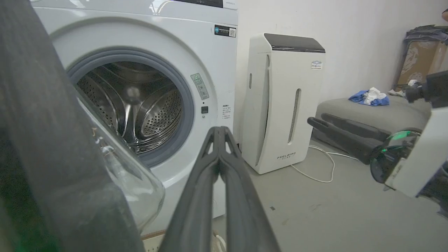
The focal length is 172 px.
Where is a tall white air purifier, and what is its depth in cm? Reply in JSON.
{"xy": [280, 105], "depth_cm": 85.6}
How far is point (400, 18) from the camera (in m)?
1.43
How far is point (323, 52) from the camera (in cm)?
87.0
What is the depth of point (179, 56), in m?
0.45
